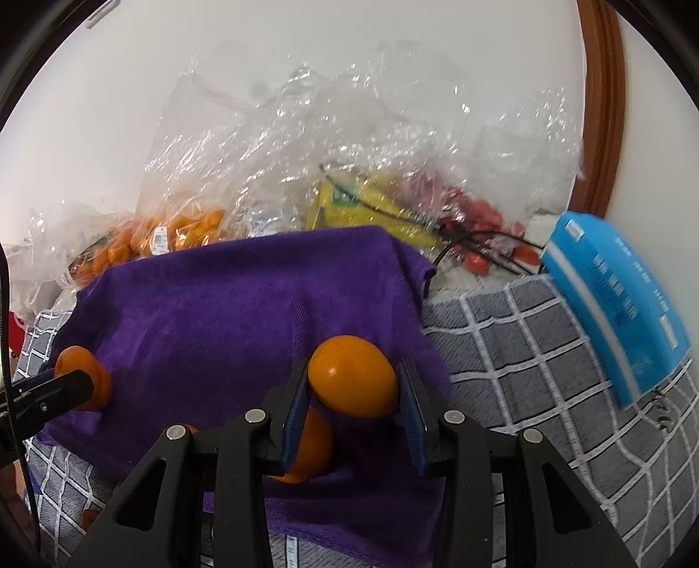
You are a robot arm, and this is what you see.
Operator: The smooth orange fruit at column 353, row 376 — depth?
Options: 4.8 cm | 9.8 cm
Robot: 9.8 cm
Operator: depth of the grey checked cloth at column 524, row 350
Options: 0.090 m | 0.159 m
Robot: 0.159 m
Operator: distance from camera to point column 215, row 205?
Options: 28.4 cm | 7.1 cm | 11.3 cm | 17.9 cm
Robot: 28.4 cm
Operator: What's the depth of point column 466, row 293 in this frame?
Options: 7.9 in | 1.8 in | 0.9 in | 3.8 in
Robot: 7.9 in
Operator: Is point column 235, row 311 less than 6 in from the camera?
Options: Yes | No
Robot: No
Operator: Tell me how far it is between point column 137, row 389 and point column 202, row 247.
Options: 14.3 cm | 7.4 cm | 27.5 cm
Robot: 14.3 cm
